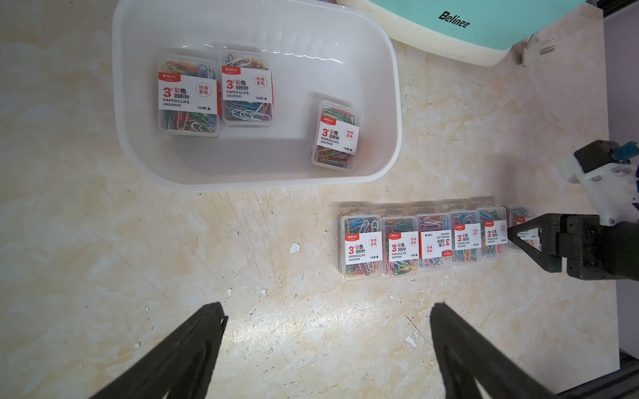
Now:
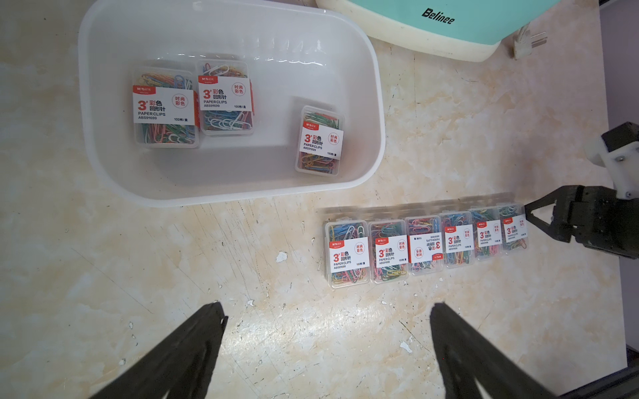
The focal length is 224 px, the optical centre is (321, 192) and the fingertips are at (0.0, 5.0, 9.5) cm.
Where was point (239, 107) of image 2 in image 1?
[260, 98]
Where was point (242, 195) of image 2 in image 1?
[260, 184]
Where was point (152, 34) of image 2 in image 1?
[179, 22]
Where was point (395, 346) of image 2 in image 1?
[401, 340]
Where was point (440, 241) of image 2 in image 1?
[450, 239]
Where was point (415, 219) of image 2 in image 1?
[426, 216]
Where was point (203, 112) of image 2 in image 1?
[225, 102]
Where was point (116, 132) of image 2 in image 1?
[141, 117]
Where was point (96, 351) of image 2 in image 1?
[112, 334]
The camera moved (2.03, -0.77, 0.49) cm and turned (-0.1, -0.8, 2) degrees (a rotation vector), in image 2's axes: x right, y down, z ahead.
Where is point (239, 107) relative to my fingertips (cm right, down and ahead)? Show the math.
In image 1: (260, 98)
Lens distortion: small
Without the rotation = (260, 98) rotated by (0.1, 0.8, -2) degrees = (260, 100)
Disparity in x = 260 - 239 = 21 px
Pixels from centre = 260 - 321 = -61 px
Depth = (focal length × move right - pixels from centre × move ahead) / disparity = (224 × 2.03 - (-61) × 0.49) / 21 = (454.72 - (-29.89)) / 21 = 484.61 / 21 = 23.1 cm
Right of the camera ≈ -8.4 cm
Down from the camera ≈ -8.3 cm
Offset = (right, down, depth) - fingertips = (-8.4, -8.3, 23.1) - (0.0, 5.0, 9.5) = (-8.4, -13.3, 13.6) cm
Between the fingers? no
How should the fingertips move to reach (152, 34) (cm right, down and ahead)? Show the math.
In image 1: (179, 22)
Lens distortion: small
Without the rotation = (179, 22) rotated by (0.1, 0.8, -2) degrees = (177, 28)
Disparity in x = 177 - 152 = 25 px
Pixels from centre = 177 - 321 = -144 px
Depth = (focal length × move right - pixels from centre × move ahead) / disparity = (224 × 2.03 - (-144) × 0.49) / 25 = (454.72 - (-70.56)) / 25 = 525.28 / 25 = 21.0 cm
Right of the camera ≈ -15.9 cm
Down from the camera ≈ -14.0 cm
Offset = (right, down, depth) - fingertips = (-15.9, -14.0, 21.0) - (0.0, 5.0, 9.5) = (-15.9, -19.0, 11.5) cm
Between the fingers? no
